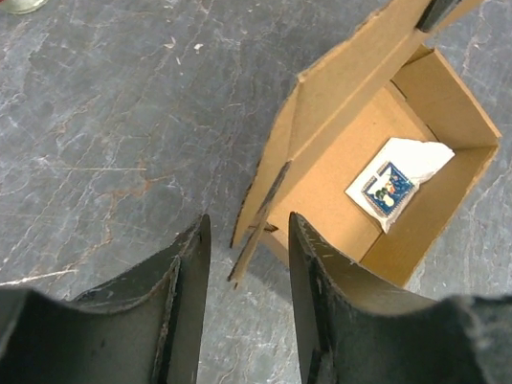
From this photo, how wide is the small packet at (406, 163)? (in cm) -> roughly 4.3 centimetres
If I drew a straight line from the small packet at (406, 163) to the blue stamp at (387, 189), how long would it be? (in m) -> roughly 0.030 metres
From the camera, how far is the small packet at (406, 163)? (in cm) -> roughly 31.3 centimetres
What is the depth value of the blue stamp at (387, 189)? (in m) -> roughly 0.303 metres
